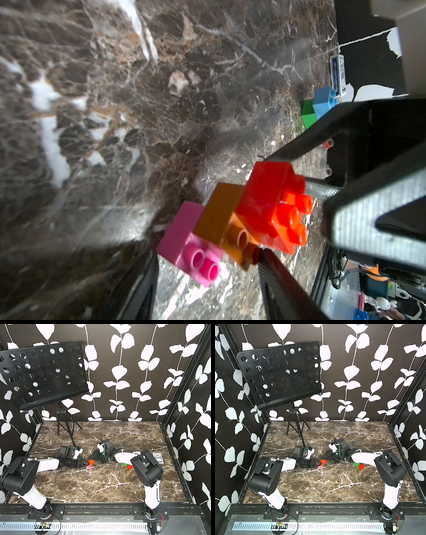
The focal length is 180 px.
Seen from the wrist camera, the light blue brick located at (324, 102) is offset from the fingertips by 16.4 cm to the right.
For the fingertips to be even with the light blue brick located at (324, 102), the arm must advance 18.9 cm.
The vertical component of the light blue brick located at (324, 102)'s offset from the gripper axis, in the wrist image, is 3.7 cm up.
